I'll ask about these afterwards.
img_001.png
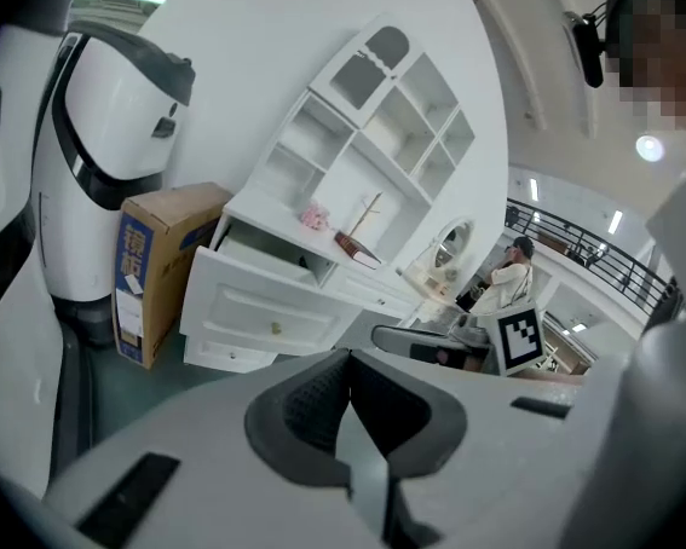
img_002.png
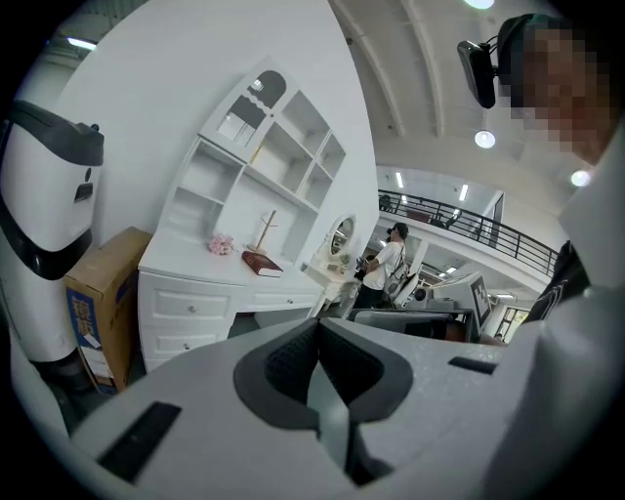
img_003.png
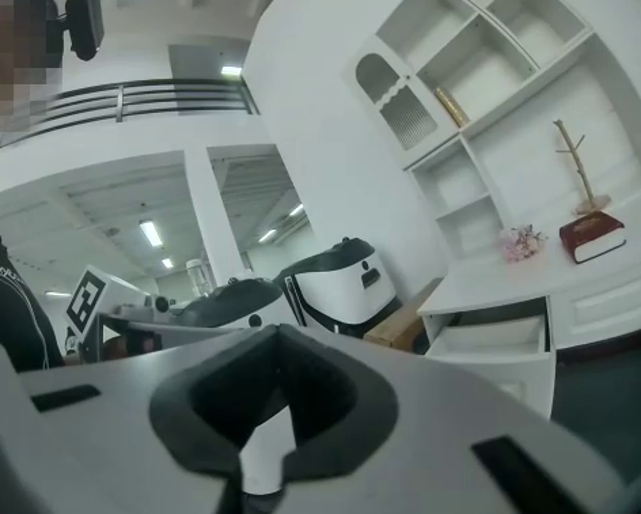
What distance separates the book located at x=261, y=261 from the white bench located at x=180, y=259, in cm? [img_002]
42 centimetres
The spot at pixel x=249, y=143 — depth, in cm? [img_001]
75 centimetres
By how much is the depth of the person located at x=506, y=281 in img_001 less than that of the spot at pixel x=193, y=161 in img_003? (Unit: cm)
24 centimetres
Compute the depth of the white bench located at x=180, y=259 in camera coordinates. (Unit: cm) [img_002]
45 centimetres
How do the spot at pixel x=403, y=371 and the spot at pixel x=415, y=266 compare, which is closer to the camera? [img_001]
The spot at pixel x=403, y=371
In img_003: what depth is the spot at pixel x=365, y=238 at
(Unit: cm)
152 centimetres
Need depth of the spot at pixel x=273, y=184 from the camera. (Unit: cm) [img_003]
350 centimetres
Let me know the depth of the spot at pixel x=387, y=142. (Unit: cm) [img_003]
90 centimetres
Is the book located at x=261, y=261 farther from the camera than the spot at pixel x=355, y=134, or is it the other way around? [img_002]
The spot at pixel x=355, y=134
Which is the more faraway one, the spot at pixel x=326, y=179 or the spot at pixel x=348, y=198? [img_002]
The spot at pixel x=348, y=198
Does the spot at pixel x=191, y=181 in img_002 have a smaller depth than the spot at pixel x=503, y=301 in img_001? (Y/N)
Y
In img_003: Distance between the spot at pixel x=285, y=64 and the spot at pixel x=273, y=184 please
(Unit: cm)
218 centimetres
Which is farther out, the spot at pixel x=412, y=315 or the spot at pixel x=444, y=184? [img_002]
The spot at pixel x=444, y=184
